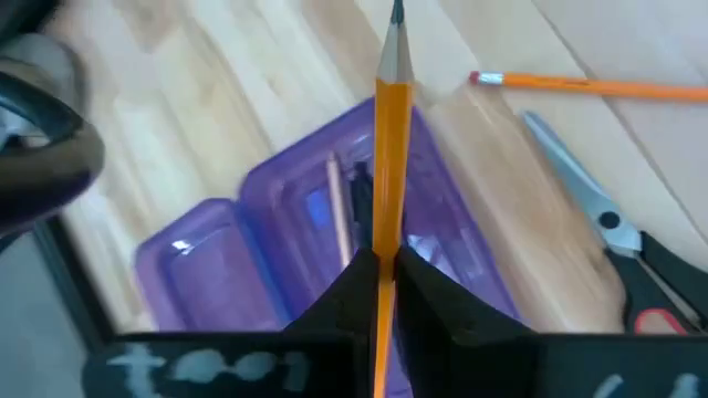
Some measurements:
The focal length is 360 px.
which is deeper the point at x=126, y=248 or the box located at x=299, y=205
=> I think the point at x=126, y=248.
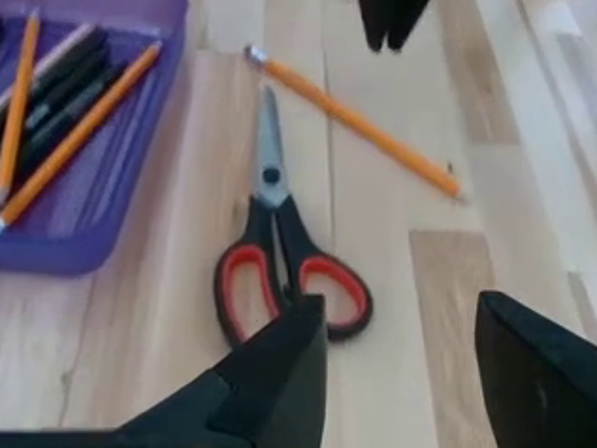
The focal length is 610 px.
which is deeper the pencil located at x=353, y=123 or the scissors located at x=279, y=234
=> I think the pencil.
